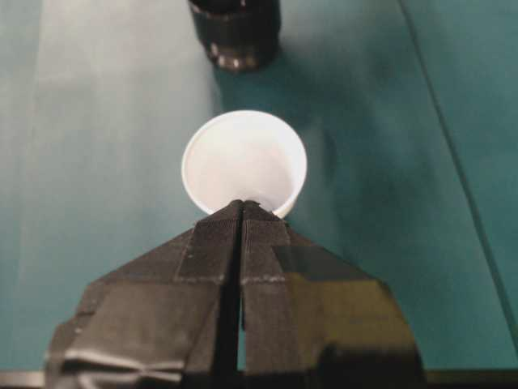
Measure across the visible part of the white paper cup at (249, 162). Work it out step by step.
Physical size ≈ 7.9 cm
Edges: (182, 160), (307, 165)
Apparent size = √((307 − 182)² + (165 − 160)²) = 125 px
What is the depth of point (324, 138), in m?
0.400
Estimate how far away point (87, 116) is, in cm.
43.1
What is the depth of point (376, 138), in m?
0.396
